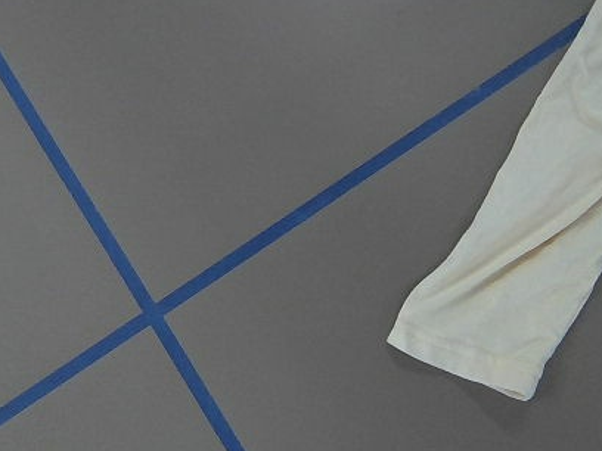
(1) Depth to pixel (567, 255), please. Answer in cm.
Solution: 44.3 cm.
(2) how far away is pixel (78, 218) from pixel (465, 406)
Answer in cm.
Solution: 28.6 cm.
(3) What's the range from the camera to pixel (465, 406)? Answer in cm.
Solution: 44.4 cm.
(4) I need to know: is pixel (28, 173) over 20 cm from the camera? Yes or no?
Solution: Yes.
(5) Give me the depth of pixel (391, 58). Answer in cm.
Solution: 47.4 cm.
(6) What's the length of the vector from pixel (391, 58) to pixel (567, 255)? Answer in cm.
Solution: 17.5 cm.
